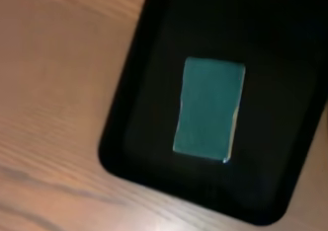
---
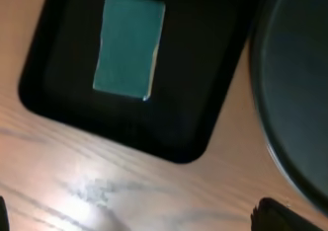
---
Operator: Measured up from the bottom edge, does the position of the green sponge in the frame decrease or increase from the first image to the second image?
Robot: increase
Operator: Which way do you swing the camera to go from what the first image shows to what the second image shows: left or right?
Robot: right
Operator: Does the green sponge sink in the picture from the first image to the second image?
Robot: no
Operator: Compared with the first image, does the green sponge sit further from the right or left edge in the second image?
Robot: right
